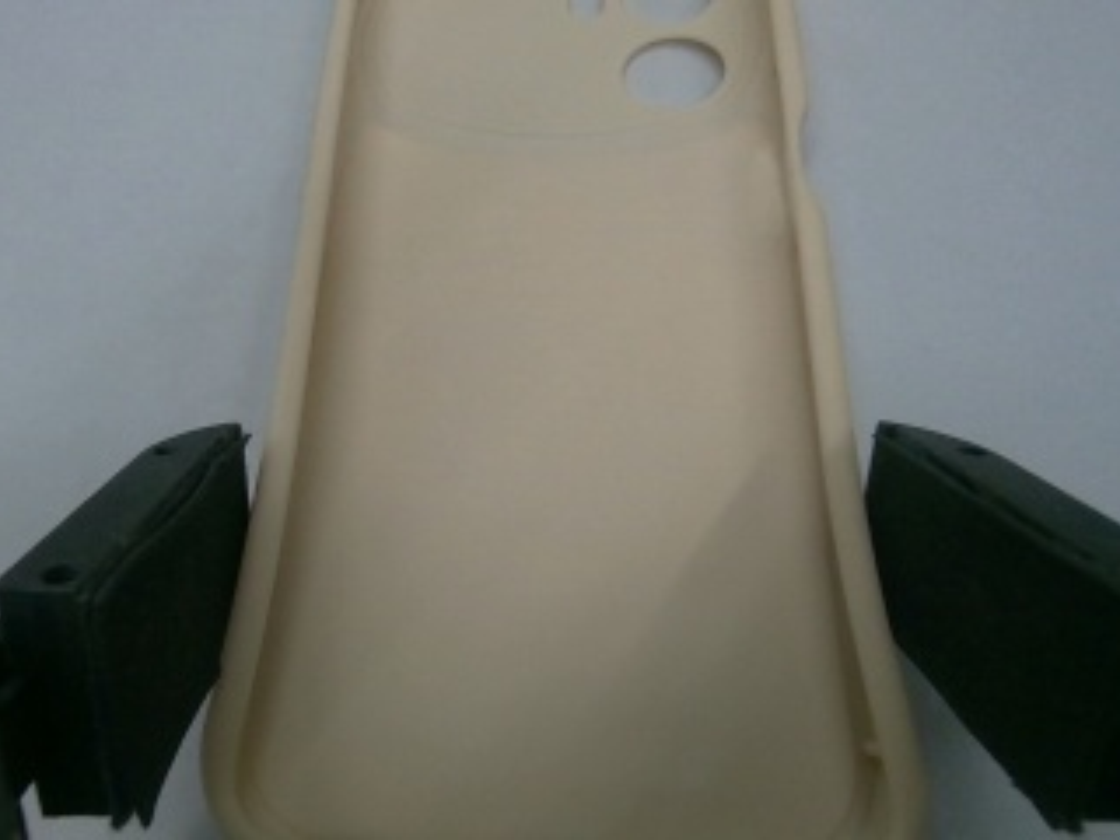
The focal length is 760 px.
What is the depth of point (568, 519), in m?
0.095
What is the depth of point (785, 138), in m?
0.118
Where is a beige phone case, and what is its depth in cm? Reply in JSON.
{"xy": [561, 652], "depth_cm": 8.9}
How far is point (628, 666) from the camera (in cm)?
8.8
